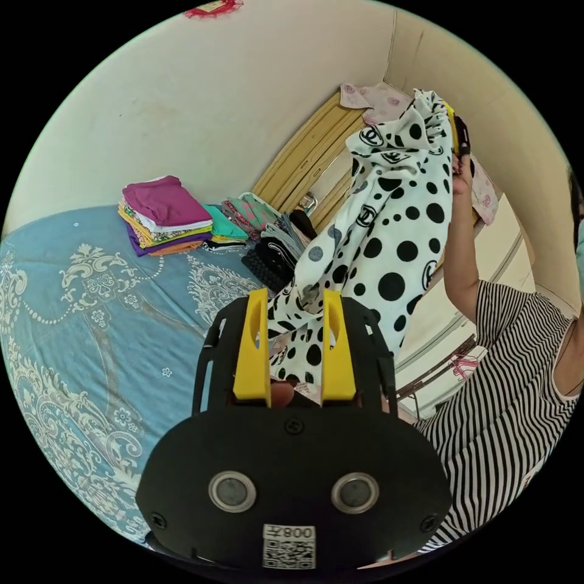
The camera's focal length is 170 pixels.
(1) At what distance from the camera does the spot at x=284, y=253 appear? Give it in millimeters. Answer in a sentence.
Solution: In this image, the depth of the spot at x=284, y=253 is roughly 831 mm.
(2) At what distance from the camera does the spot at x=441, y=319 appear? Give it in millimeters. Answer in a sentence.
Solution: In this image, the depth of the spot at x=441, y=319 is roughly 1431 mm.
(3) At what distance from the camera does the spot at x=294, y=227 appear? Give it in millimeters. Answer in a sentence.
Solution: In this image, the depth of the spot at x=294, y=227 is roughly 761 mm.
(4) At what distance from the camera does the spot at x=174, y=377 appear? Give it in millimeters. Answer in a sentence.
Solution: In this image, the depth of the spot at x=174, y=377 is roughly 335 mm.
(5) At what distance from the camera does the spot at x=227, y=207 appear? Give it in millimeters. Answer in a sentence.
Solution: In this image, the depth of the spot at x=227, y=207 is roughly 1043 mm.
(6) At what distance from the camera does the spot at x=209, y=300 appear? Give it in millimeters. Answer in a sentence.
Solution: In this image, the depth of the spot at x=209, y=300 is roughly 554 mm.
(7) Find the distance between the spot at x=179, y=367 and the camera. Give it in millimeters. Answer in a sentence.
Solution: The scene depth at the spot at x=179, y=367 is 361 mm.
